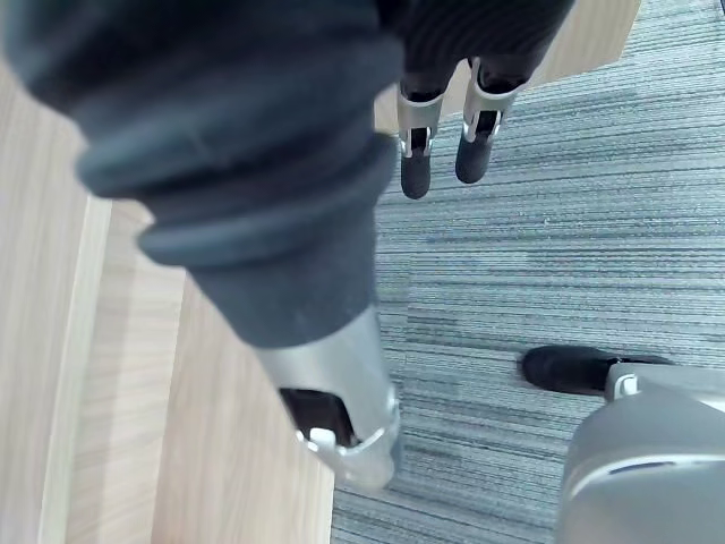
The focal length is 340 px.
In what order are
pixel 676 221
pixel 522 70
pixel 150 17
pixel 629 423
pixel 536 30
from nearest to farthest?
pixel 150 17 < pixel 536 30 < pixel 522 70 < pixel 629 423 < pixel 676 221

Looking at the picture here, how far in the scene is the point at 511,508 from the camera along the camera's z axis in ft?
1.644

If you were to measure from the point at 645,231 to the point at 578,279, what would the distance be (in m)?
0.108

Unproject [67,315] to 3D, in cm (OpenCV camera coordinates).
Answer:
(-19.5, 2.0, 23.1)

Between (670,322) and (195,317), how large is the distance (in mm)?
780

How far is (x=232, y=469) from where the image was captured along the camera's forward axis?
60.5 cm

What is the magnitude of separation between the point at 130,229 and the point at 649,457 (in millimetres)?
719

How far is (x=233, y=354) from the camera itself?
25.12 inches

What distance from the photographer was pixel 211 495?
0.614 m

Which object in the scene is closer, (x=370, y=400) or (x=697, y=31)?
(x=370, y=400)

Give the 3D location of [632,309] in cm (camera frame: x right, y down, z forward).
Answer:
(39.1, 3.4, 47.6)

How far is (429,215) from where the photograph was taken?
601mm

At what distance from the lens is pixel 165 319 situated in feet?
2.192

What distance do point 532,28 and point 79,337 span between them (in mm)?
299

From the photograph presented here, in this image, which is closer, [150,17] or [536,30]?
[150,17]

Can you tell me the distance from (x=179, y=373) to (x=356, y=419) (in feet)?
2.329

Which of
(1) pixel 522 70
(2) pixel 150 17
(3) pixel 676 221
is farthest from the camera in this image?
(3) pixel 676 221

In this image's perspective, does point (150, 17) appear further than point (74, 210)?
No

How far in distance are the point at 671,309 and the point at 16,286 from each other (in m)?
0.711

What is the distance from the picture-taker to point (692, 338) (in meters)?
0.446

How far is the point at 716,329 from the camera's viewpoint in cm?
43.8

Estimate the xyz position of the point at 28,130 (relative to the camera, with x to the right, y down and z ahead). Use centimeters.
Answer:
(-25.1, -12.0, 25.7)

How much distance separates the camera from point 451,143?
1.971 feet
